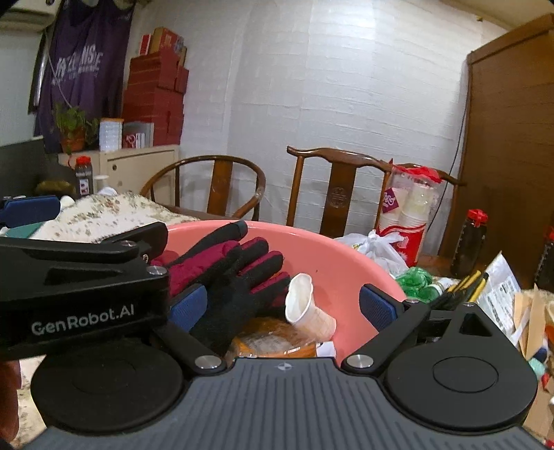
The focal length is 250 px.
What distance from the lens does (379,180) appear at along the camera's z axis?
1.366m

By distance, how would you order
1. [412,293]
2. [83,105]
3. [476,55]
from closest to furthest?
[412,293], [476,55], [83,105]

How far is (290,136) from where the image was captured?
1.386 m

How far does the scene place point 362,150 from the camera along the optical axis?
1331 millimetres

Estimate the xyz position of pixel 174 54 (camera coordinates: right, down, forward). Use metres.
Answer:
(-0.656, -1.007, 1.185)

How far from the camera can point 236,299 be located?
0.244 m

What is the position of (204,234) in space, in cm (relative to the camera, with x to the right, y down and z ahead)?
(-12.2, 1.3, 37.9)

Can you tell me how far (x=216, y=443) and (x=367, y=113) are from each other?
1456 millimetres

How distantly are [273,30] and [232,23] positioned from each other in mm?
289

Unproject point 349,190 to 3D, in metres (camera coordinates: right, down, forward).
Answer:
(0.264, -0.144, 1.052)

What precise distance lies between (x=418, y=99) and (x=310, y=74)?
62.4 centimetres

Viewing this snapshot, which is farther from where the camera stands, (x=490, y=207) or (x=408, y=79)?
(x=408, y=79)

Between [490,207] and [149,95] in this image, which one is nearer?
[490,207]

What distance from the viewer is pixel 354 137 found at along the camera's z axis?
1313 millimetres

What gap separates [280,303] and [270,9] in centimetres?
164.4

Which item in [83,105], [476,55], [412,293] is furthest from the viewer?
[83,105]

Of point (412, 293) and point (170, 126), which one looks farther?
point (170, 126)

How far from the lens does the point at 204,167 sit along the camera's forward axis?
1532 millimetres

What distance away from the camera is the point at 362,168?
1.362 meters

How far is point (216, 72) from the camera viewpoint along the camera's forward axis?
1.371 meters

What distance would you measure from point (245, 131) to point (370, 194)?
80.8 cm

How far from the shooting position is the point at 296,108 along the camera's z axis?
1.326m

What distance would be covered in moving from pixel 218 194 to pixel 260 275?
1.238 m
